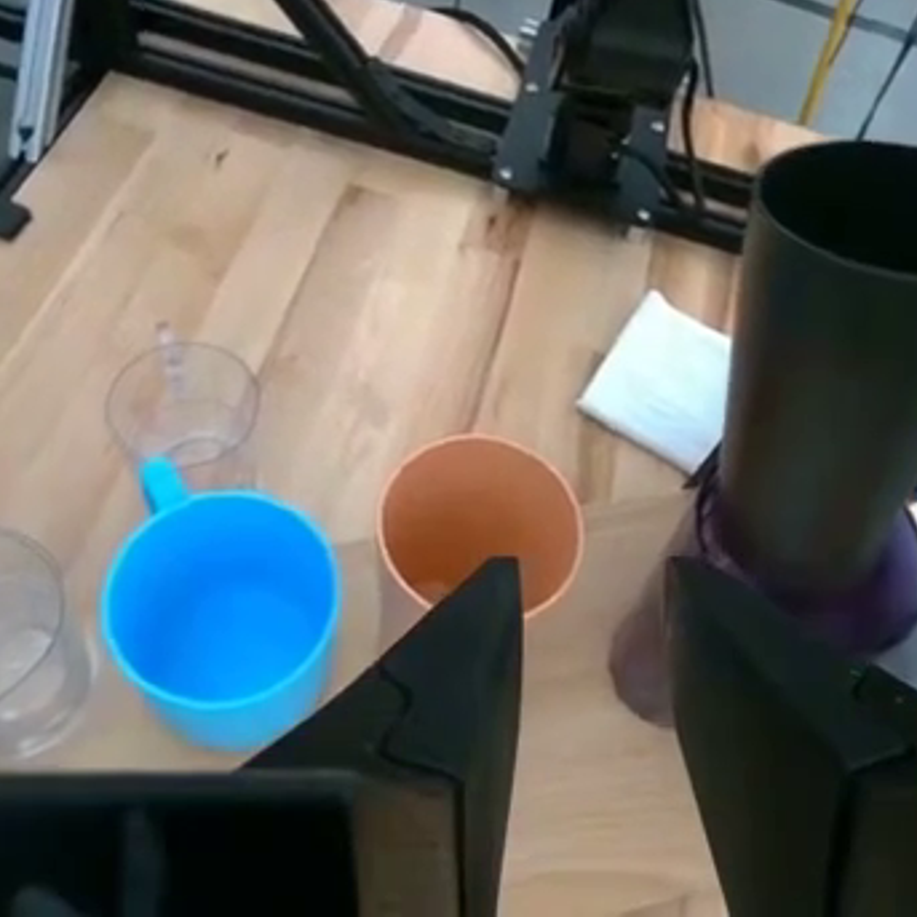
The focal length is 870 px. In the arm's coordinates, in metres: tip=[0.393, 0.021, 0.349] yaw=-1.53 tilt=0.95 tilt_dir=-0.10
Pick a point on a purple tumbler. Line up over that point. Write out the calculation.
Purple tumbler: pixel (811, 578)
Going straight down, the gripper lands at: (399, 892)
Error right in the picture ≈ 0.118 m
Error up in the picture ≈ 0.078 m
Picture right, in the arm's axes = (cos(yaw), sin(yaw)) = (cos(-1.53), sin(-1.53)) = (0.041, -0.999)
Picture up, in the arm's axes = (-sin(yaw), cos(yaw)) = (0.999, 0.041)
Move = error right · picture right + error up · picture up = 0.118 · (0.041, -0.999) + 0.078 · (0.999, 0.041) = (0.083, -0.115) m
New position = tip + move = (0.393, 0.021) + (0.083, -0.115) = (0.476, -0.094) m
Distance to move = √(0.083² + (-0.115)²) = 0.142 m
Already lined up (within 0.02 m)? 0.142 ≥ 0.02, so no
